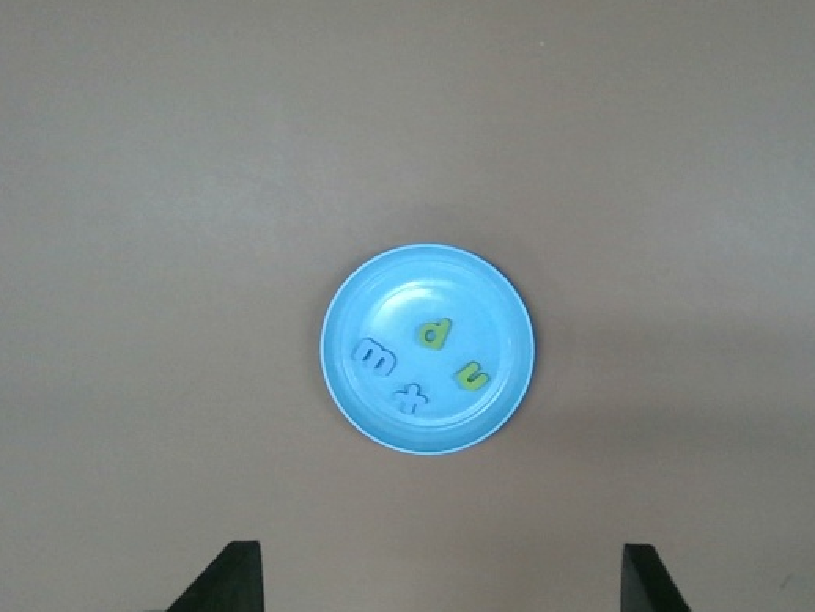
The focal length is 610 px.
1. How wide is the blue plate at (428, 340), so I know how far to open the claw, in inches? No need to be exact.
8 in
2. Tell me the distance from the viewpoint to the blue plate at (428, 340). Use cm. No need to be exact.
59 cm
